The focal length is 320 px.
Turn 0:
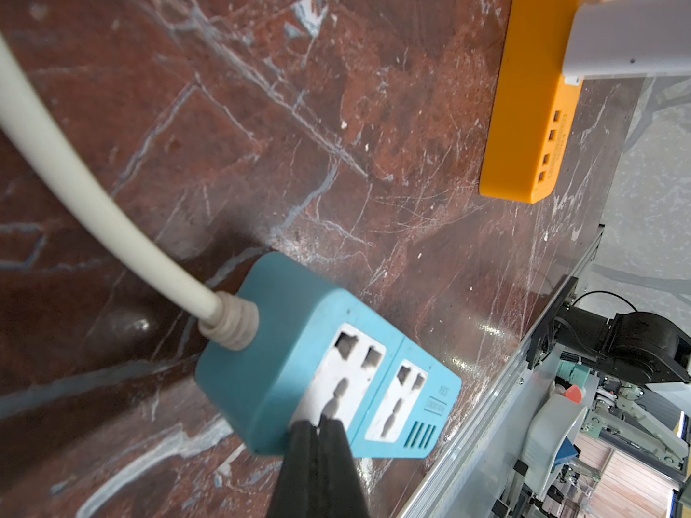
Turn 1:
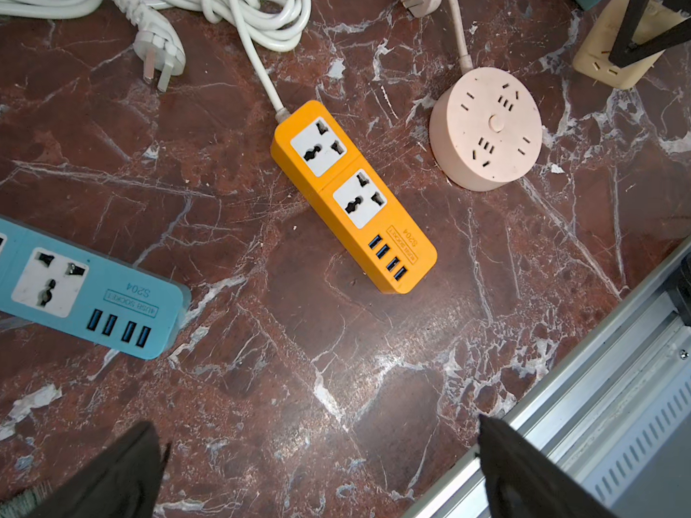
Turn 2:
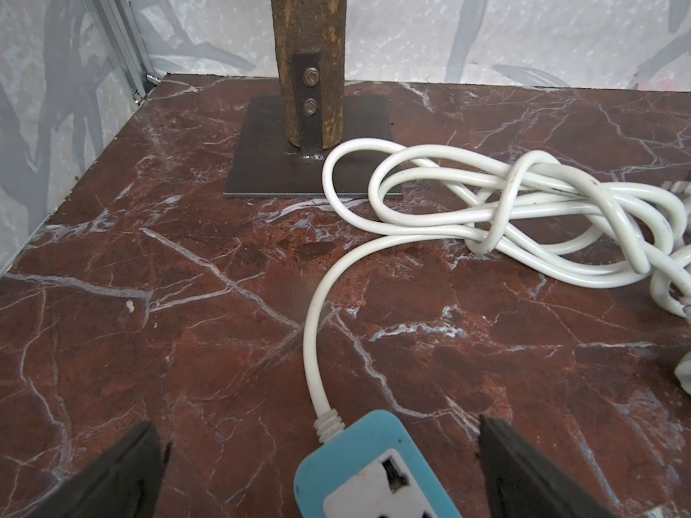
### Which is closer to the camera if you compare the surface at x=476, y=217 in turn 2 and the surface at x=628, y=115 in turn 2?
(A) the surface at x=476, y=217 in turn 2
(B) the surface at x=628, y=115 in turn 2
(A) the surface at x=476, y=217 in turn 2

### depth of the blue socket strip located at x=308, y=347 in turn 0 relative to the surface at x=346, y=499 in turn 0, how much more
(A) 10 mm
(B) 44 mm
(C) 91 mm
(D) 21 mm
(D) 21 mm

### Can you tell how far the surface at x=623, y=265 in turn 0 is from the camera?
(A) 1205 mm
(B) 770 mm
(B) 770 mm

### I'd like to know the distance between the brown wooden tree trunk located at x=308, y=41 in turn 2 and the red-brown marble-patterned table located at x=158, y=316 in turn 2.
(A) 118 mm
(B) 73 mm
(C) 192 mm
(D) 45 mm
(C) 192 mm

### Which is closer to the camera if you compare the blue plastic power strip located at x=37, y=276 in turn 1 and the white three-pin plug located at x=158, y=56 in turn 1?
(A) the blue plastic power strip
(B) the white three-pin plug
(A) the blue plastic power strip

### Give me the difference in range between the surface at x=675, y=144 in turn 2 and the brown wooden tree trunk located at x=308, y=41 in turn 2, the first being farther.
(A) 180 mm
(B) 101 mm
(B) 101 mm

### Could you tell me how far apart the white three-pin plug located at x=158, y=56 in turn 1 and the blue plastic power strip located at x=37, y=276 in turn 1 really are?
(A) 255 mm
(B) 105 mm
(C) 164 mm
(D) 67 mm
(C) 164 mm

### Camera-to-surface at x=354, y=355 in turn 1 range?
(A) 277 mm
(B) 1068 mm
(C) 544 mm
(A) 277 mm

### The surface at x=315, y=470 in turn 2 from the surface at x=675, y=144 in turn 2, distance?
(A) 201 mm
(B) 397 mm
(B) 397 mm

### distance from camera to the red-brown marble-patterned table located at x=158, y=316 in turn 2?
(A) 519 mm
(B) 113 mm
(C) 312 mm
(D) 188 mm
(D) 188 mm

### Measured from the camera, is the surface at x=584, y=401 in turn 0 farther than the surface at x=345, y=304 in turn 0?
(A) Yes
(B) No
(A) Yes

